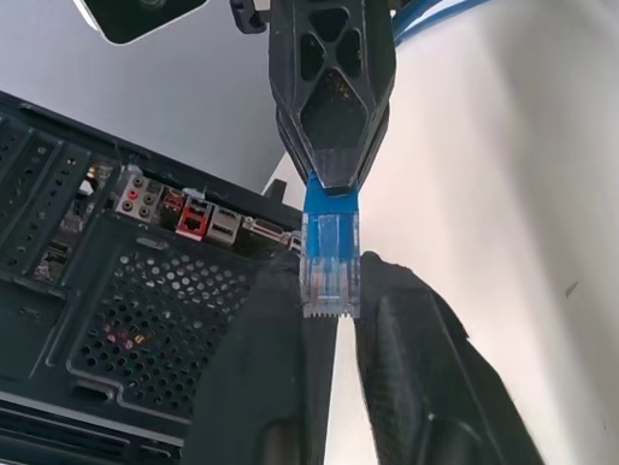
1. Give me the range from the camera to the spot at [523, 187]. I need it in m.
0.206 m
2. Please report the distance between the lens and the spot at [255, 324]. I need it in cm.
7.4 cm
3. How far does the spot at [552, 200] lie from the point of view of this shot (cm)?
18.8 cm
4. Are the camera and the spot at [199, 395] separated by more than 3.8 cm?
yes
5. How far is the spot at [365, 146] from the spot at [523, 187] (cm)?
13.8 cm
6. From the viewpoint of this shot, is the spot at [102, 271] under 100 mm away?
no
